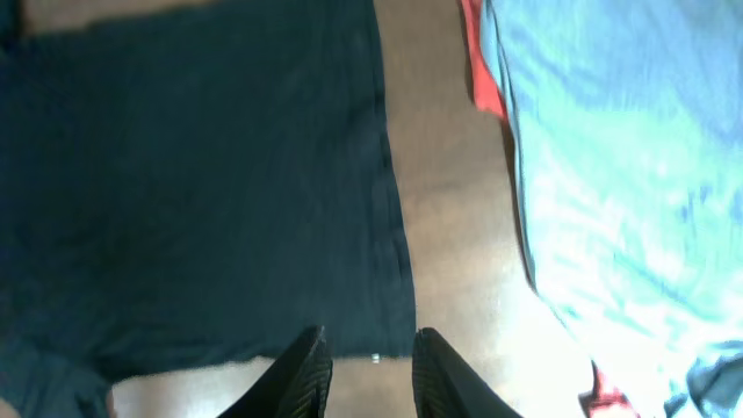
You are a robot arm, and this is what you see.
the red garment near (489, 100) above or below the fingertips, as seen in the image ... above
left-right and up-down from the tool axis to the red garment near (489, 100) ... right: 113 mm and up: 16 mm
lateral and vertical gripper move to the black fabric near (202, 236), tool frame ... left: 181 mm and down: 125 mm
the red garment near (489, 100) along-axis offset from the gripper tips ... 295 mm
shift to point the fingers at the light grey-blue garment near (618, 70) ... right: 219 mm and up: 45 mm
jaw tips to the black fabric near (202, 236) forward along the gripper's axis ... 283 mm
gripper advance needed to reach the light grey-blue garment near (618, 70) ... 281 mm
